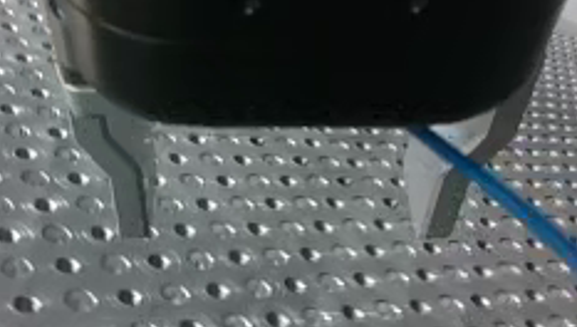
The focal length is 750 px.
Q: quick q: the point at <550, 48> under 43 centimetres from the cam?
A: no
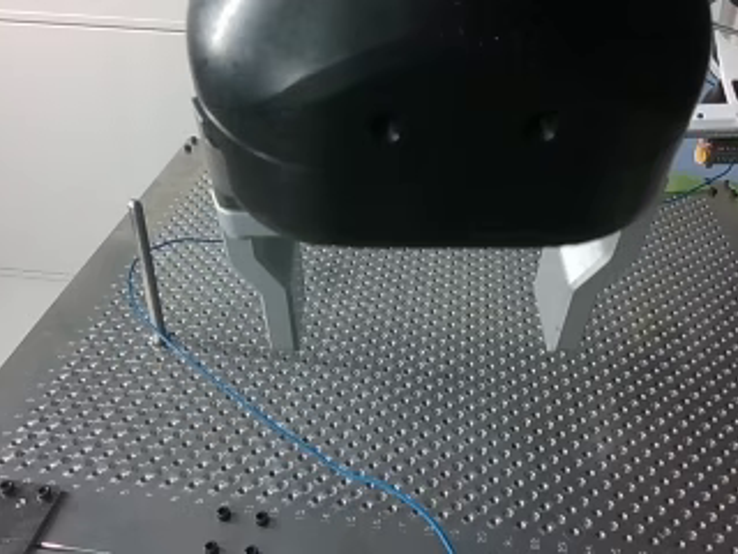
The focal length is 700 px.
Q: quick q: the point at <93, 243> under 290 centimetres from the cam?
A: yes
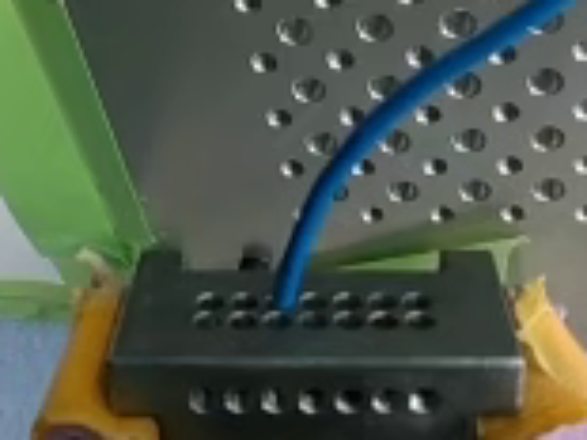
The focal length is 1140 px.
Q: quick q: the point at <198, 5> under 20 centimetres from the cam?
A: no
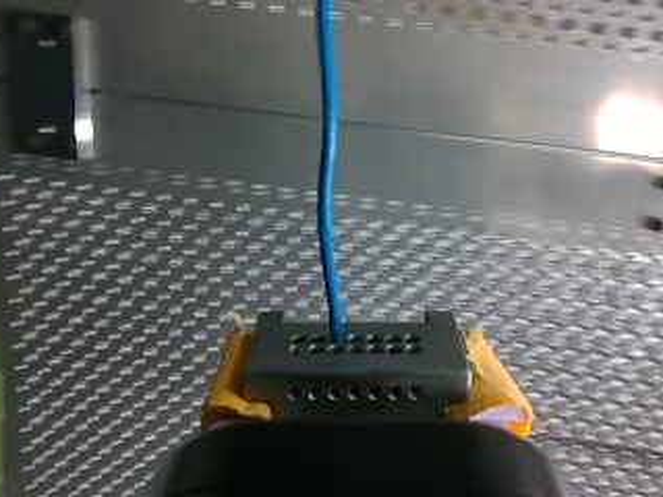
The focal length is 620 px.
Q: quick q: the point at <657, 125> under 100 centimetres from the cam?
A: yes
